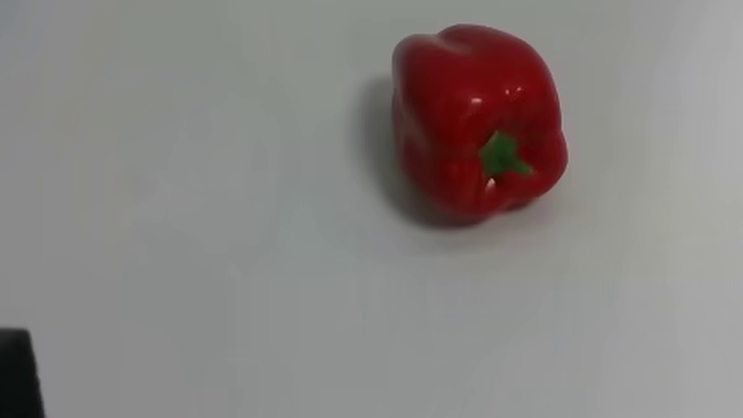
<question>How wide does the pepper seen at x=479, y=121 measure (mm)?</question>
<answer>73</answer>
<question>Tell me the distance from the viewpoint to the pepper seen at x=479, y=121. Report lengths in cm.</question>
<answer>42.0</answer>
